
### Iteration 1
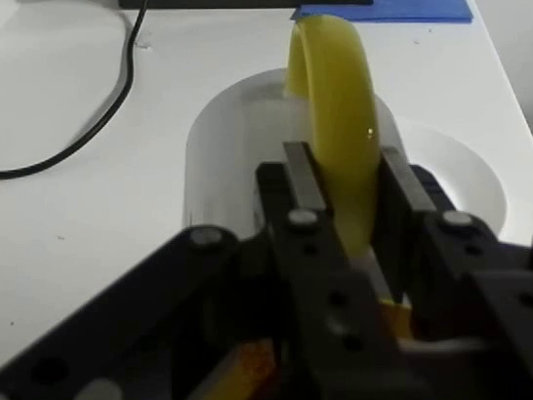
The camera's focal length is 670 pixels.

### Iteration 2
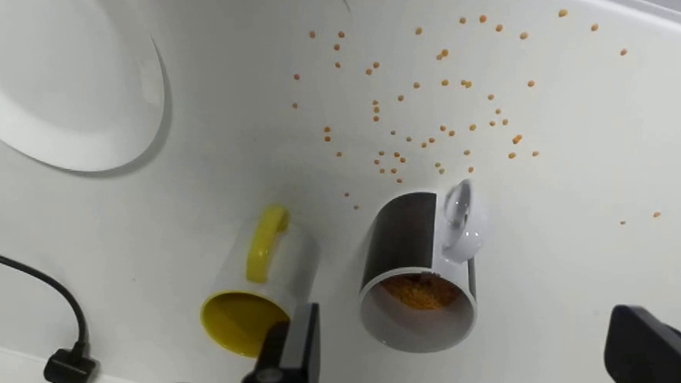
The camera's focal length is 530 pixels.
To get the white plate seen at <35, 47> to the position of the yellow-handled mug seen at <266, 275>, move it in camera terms 173 mm right, 174 mm down and 10 mm forward.
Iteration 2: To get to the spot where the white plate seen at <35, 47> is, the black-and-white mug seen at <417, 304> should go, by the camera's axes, 295 mm left, 199 mm up and 44 mm back.
